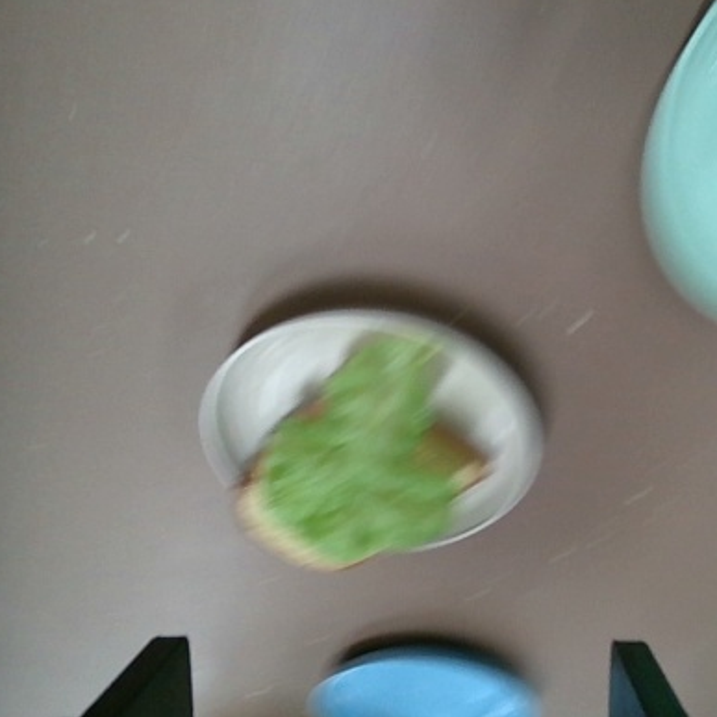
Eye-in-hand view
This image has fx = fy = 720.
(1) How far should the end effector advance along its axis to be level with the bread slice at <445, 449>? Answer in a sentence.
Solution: The forward distance from the fingertips along the gripper's axis to the bread slice at <445, 449> is 28 cm.
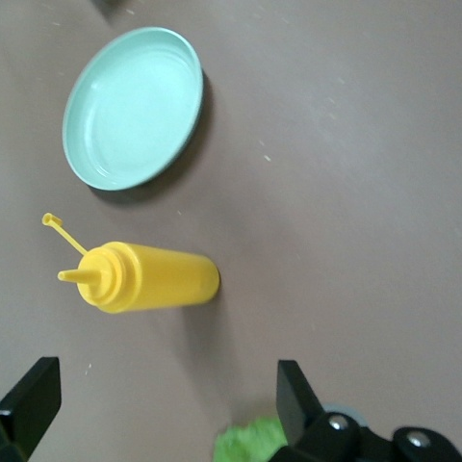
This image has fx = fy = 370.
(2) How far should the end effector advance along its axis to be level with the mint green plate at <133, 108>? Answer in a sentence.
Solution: The forward distance from the fingertips along the gripper's axis to the mint green plate at <133, 108> is 31 cm.
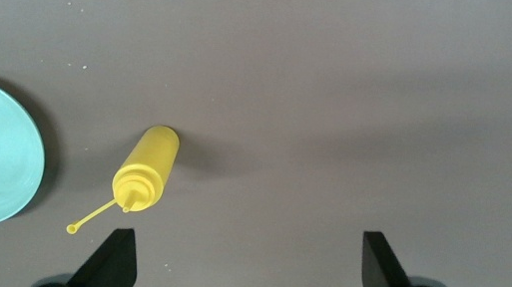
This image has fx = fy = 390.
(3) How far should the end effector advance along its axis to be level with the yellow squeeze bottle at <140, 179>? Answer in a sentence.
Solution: The forward distance from the fingertips along the gripper's axis to the yellow squeeze bottle at <140, 179> is 19 cm.
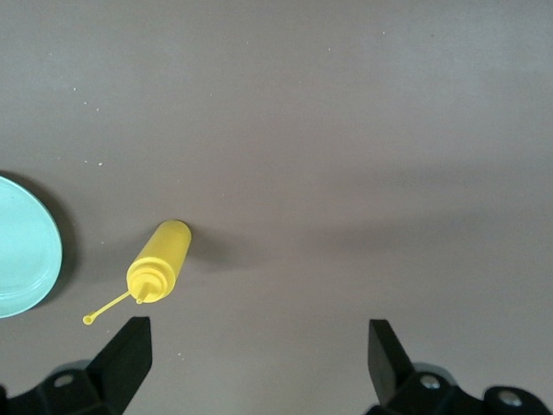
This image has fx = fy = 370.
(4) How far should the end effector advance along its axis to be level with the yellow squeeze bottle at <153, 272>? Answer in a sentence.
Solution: The forward distance from the fingertips along the gripper's axis to the yellow squeeze bottle at <153, 272> is 19 cm.
